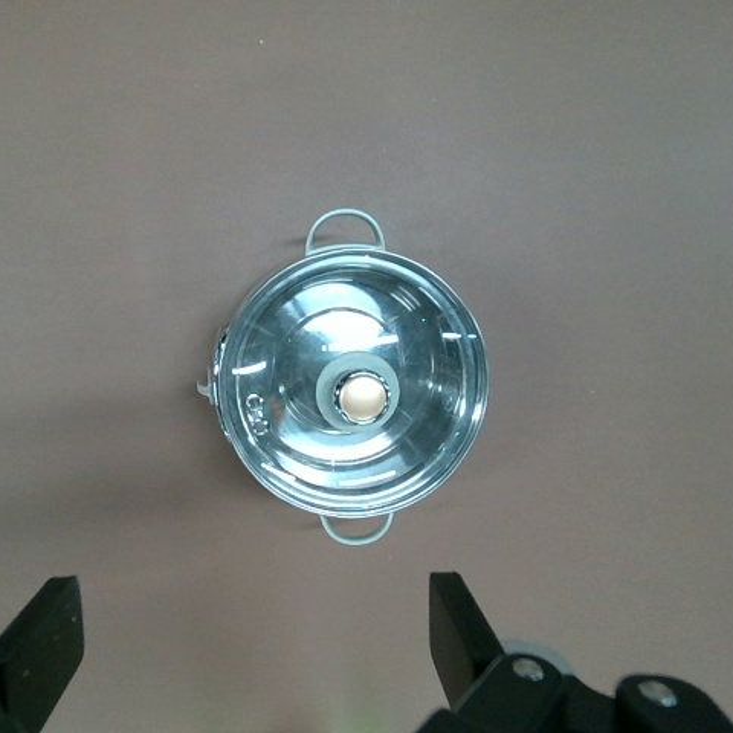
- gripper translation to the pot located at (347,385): right: 6 centimetres / up: 1 centimetre / forward: 31 centimetres
